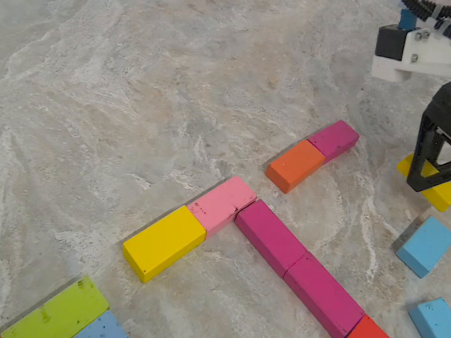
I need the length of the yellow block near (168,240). 2.4 inches
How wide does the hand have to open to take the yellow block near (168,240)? 1.3 inches
